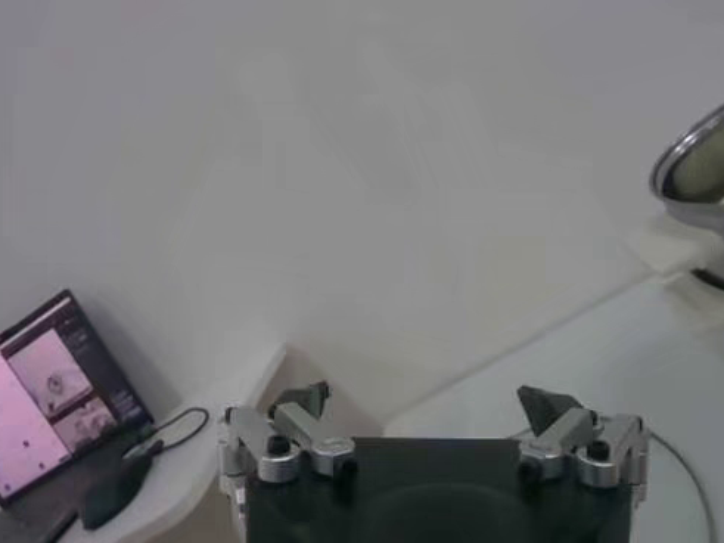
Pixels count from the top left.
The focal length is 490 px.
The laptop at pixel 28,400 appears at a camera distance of 84.1 cm.
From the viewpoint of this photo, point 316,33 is 63.9 cm away.
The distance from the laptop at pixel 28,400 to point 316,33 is 74.1 cm.
